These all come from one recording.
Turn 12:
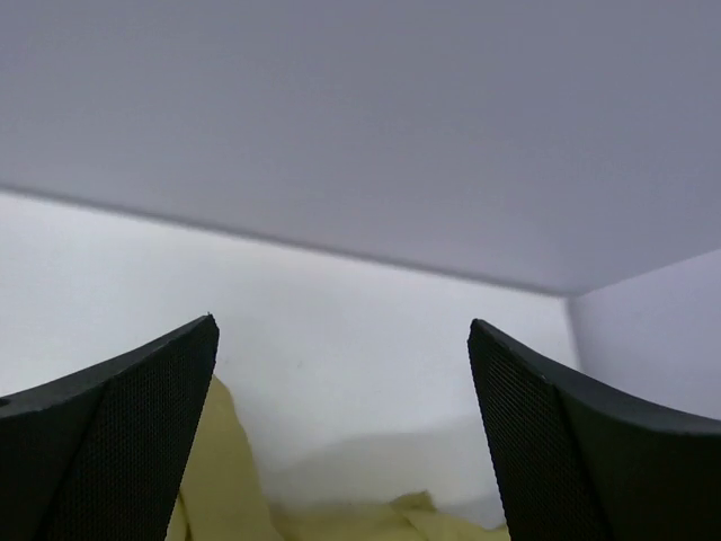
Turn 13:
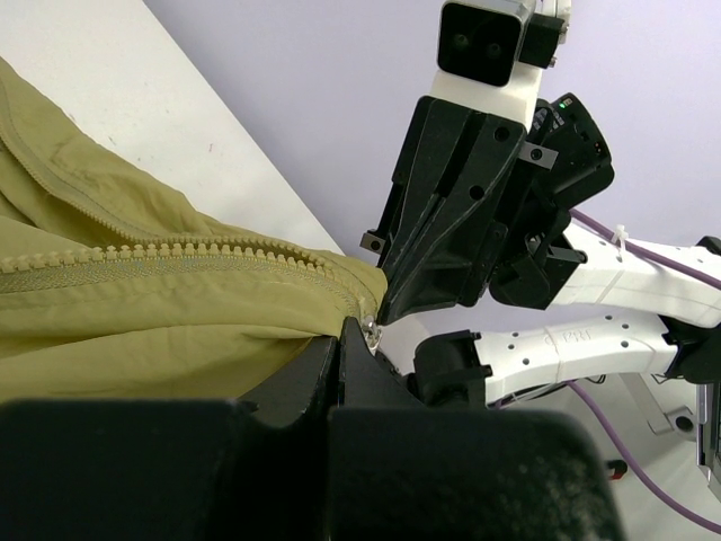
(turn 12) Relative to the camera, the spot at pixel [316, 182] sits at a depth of 42.3 cm.
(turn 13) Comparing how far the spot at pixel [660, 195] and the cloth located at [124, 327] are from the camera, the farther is the spot at pixel [660, 195].
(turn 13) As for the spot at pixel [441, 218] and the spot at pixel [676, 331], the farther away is the spot at pixel [676, 331].
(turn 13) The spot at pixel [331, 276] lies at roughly 15.5 cm from the camera.
